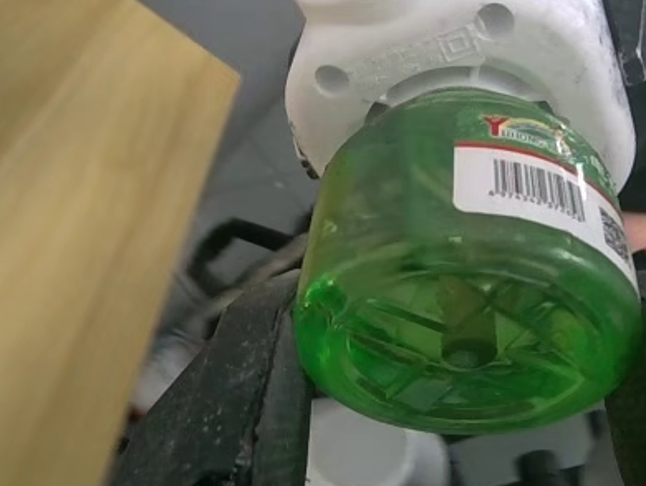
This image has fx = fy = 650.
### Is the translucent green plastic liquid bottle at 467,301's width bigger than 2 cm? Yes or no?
Yes.

